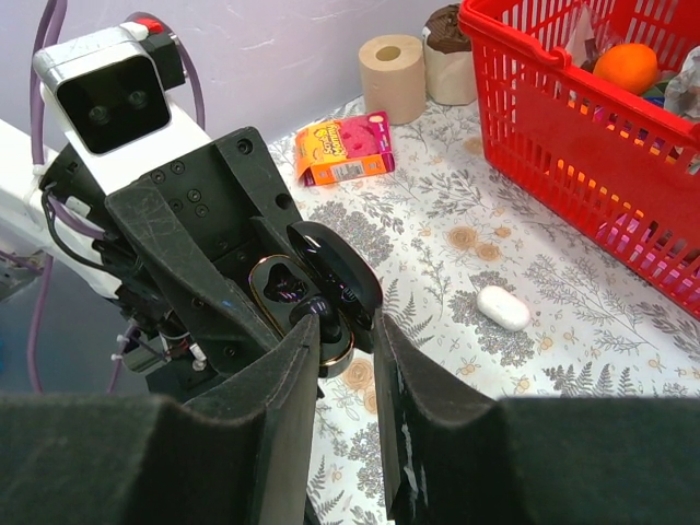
The earbud at (317, 305) is located 2.0 cm from the end effector's fingertips.
In the pointing direction, the distance still to close between the jaws and the lid at (348, 281) is 1.5 cm.
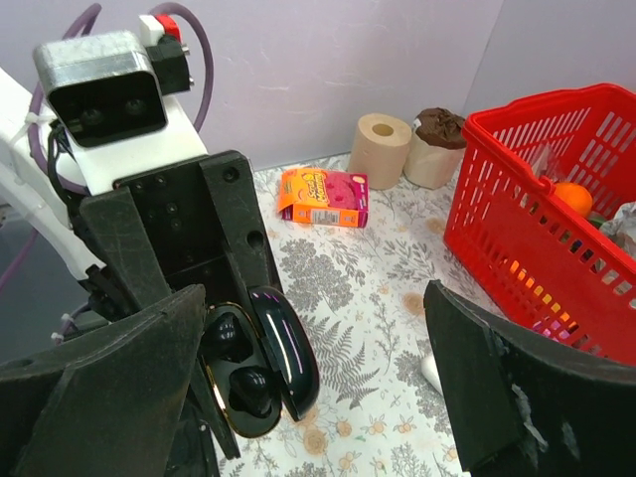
The black earbud at (250, 382) is located 4.0 cm from the end effector's fingertips.
